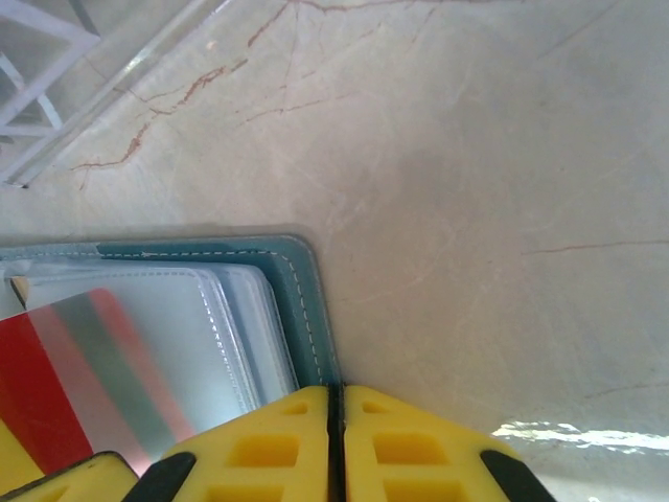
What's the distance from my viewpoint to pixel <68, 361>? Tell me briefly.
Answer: Approximately 4.5 in.
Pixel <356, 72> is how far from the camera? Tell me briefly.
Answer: Maybe 2.5 in.
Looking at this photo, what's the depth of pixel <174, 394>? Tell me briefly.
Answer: Approximately 4.1 in.
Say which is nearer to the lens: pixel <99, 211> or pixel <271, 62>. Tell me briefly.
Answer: The nearer one is pixel <271, 62>.
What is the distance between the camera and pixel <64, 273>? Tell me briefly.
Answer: About 4.2 in from the camera.
